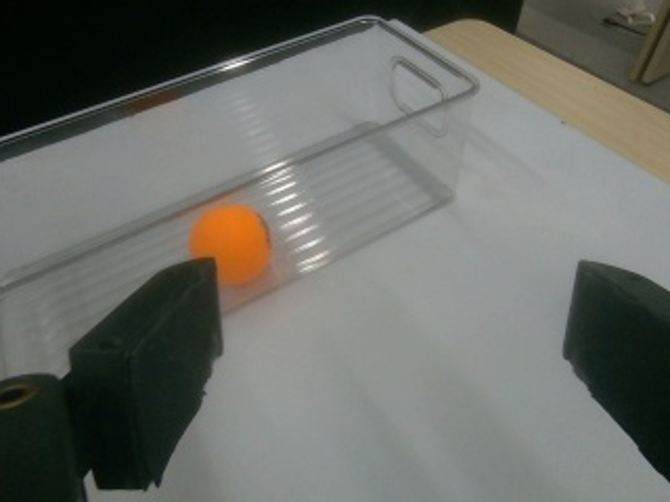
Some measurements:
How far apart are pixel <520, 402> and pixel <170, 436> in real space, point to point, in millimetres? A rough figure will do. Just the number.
163
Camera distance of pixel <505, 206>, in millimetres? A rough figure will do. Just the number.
263
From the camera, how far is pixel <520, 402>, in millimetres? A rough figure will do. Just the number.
192
